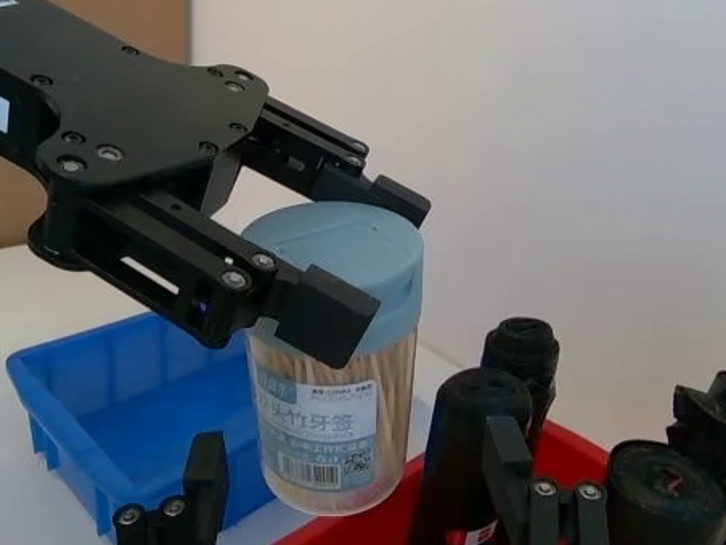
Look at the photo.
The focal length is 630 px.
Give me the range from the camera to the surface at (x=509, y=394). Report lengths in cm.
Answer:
28.7cm
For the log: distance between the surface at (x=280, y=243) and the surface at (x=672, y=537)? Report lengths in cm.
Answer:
18.3cm
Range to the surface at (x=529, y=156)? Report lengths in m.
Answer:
0.507m
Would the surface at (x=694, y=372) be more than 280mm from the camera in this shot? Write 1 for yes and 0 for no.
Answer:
1
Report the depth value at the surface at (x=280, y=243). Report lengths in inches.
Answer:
6.2in
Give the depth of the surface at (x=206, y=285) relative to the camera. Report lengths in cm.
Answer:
13.0cm
